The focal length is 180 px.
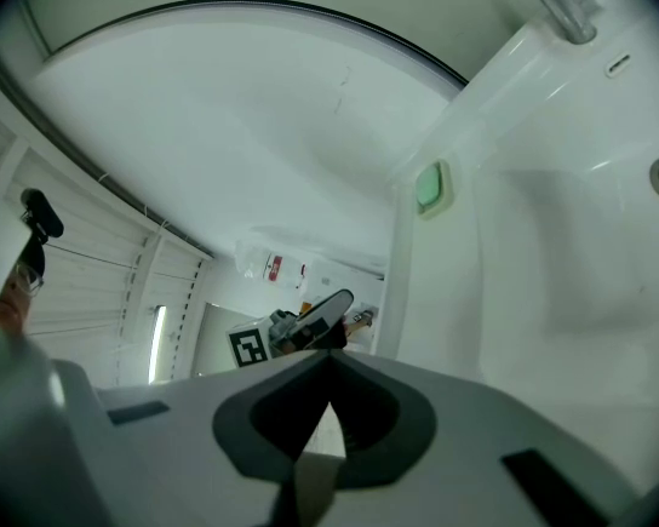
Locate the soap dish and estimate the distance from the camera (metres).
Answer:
(431, 187), 0.328 metres

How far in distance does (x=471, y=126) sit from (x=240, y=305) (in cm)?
409.4

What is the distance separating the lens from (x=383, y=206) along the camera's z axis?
2.122ft

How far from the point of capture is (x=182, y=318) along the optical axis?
321.5 centimetres

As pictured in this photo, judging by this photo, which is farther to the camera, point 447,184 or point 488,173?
point 447,184

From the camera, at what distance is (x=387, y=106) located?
294 millimetres

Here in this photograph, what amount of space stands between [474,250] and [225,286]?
4.094m

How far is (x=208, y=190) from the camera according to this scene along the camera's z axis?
83.0 centimetres

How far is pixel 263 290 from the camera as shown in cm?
350.1

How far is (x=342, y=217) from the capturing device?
0.807 m

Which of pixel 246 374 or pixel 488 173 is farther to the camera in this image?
pixel 488 173

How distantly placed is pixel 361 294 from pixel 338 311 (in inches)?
48.69

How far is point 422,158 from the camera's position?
0.361 metres

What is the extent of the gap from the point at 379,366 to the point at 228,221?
1424mm

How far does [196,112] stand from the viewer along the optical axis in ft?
1.201

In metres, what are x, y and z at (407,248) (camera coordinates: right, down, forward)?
(0.171, -0.031, 0.384)

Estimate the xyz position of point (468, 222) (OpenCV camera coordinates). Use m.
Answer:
(0.228, -0.067, 0.257)

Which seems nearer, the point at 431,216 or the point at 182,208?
the point at 431,216
